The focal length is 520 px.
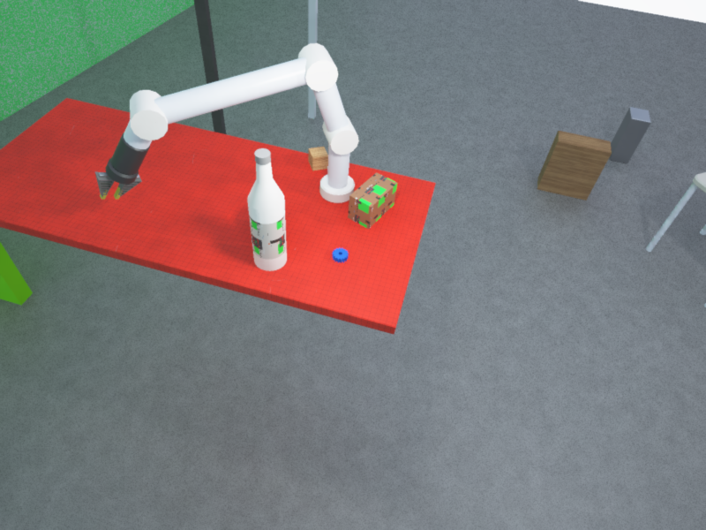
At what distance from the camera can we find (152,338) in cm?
207.4

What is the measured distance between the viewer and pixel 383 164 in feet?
9.633

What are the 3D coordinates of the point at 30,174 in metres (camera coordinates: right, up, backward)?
(-0.846, 0.237, -1.352)

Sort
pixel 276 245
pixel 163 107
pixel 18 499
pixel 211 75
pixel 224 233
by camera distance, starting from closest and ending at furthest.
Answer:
pixel 163 107, pixel 276 245, pixel 224 233, pixel 18 499, pixel 211 75

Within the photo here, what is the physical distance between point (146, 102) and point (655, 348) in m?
2.189

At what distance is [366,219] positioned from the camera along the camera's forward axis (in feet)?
4.209

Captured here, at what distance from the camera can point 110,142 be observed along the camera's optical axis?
146.4 centimetres

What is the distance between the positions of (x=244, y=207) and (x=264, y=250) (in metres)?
0.236

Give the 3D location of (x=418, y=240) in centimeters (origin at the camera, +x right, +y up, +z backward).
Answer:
(16.4, 6.1, -128.7)

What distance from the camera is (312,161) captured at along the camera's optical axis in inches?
55.79

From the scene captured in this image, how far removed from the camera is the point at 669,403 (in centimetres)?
204.0

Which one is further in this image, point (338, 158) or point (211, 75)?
point (211, 75)

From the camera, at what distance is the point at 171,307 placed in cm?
218.1

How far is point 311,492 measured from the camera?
5.653ft

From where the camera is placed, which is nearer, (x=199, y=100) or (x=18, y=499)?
(x=199, y=100)

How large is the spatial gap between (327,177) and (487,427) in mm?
1161

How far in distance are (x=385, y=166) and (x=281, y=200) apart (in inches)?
76.25
